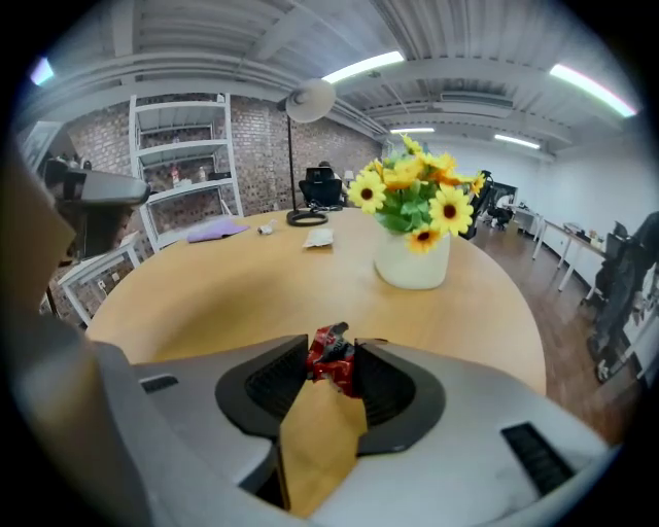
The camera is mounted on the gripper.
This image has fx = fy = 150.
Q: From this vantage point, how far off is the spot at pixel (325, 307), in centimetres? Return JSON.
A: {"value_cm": 17.9}
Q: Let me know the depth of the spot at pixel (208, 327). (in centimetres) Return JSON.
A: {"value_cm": 14.8}
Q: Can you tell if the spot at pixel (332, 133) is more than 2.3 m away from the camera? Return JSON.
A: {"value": true}
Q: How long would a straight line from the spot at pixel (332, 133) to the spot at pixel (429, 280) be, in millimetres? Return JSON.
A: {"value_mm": 4124}
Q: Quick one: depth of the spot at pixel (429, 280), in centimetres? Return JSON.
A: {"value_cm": 19.1}
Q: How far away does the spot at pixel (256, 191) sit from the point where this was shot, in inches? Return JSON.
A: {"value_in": 87.0}
